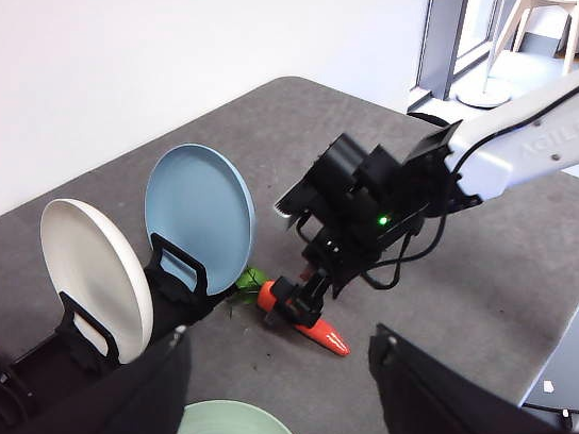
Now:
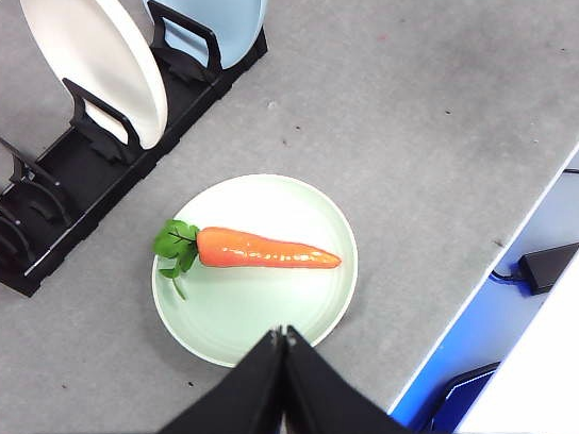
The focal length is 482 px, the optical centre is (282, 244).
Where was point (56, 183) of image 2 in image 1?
[29, 394]
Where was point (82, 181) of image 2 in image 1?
[52, 388]
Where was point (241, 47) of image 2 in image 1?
[226, 279]
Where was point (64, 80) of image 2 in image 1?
[61, 293]
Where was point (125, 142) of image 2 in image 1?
[104, 354]
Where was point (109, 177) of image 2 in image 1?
[79, 386]
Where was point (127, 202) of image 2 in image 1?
hidden
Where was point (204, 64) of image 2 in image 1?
[192, 289]
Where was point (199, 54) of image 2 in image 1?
[188, 280]
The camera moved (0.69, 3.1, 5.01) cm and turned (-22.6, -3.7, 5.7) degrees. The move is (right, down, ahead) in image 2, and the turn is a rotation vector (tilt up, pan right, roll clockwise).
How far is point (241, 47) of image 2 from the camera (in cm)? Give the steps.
Match in image 1: (226, 279)
Lens distortion: small
Corrected for the turn = (226, 279) rotated by (22.6, 3.7, -5.7) degrees = (250, 88)
Shift in y = 88 - 47 = 41 px
Pixels from centre = 88 - 244 = -156 px
Depth = (focal length * move down - pixels from centre * move ahead) / shift = (482 * 3.1 - (-156) * 5.01) / 41 = (1494.2 - (-781.56)) / 41 = 2275.76 / 41 = 55.5 cm
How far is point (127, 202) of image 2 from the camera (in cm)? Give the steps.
Match in image 1: hidden, so can't triangulate
Depth by eye ≈ 54.6 cm
